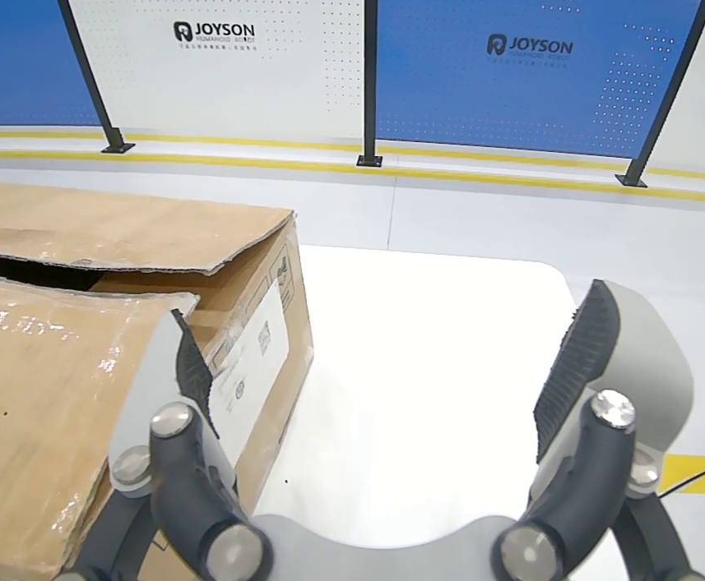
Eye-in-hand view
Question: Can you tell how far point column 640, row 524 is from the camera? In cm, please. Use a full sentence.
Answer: The estimated depth of point column 640, row 524 from the camera is 7.3 cm.

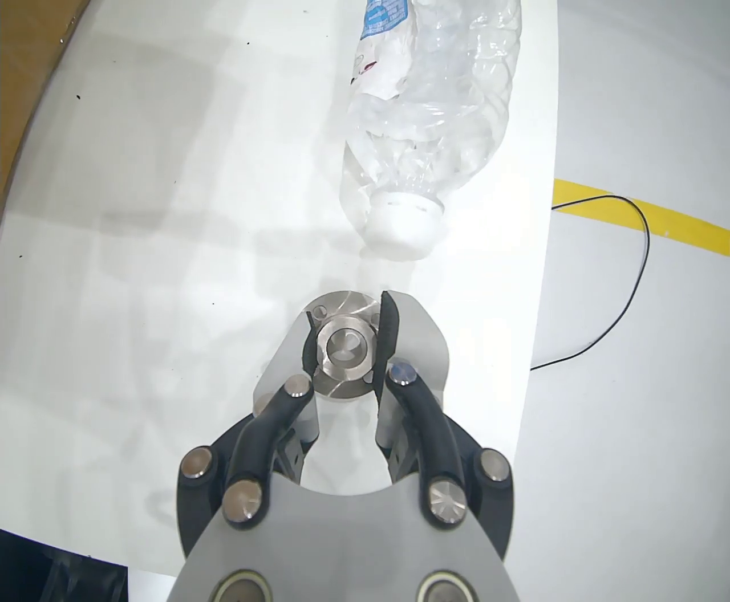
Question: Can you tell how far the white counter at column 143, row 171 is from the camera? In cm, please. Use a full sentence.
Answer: The estimated depth of the white counter at column 143, row 171 from the camera is 14.8 cm.

